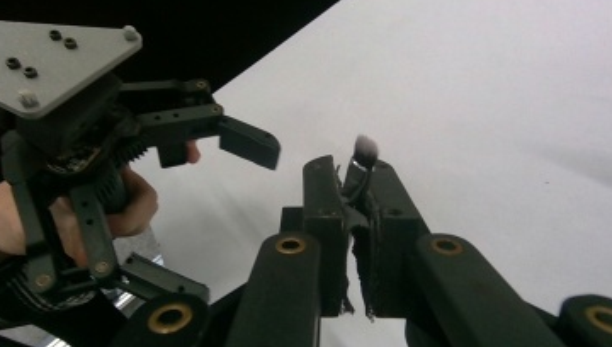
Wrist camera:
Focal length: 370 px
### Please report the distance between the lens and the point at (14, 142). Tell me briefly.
About 18.2 centimetres.

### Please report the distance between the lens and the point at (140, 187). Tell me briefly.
About 24.2 centimetres.

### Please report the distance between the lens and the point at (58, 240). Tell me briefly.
About 17.1 centimetres.

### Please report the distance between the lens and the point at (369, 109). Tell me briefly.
About 35.0 centimetres.

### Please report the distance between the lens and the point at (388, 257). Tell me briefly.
About 7.9 centimetres.

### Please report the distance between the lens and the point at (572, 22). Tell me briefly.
About 31.1 centimetres.

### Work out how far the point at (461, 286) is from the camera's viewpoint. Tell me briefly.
It's about 6.0 centimetres away.

